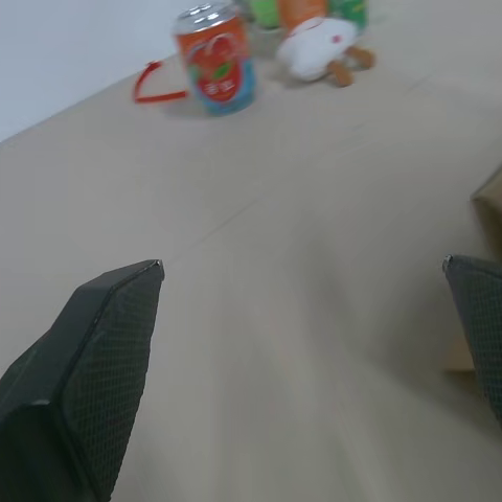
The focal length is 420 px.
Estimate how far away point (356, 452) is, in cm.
15.4
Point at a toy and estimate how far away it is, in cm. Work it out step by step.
Position in the image: (314, 51)
Edges: (296, 77), (356, 29)
Apparent size = sqrt((356 - 296)**2 + (77 - 29)**2) = 77 px
Physical size ~ 7.1 cm
Distance from the camera = focal length * physical size / apparent size = 420 * 7.1 / 77 = 38.7 cm
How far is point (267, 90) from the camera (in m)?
0.420
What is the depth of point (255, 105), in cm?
40.1
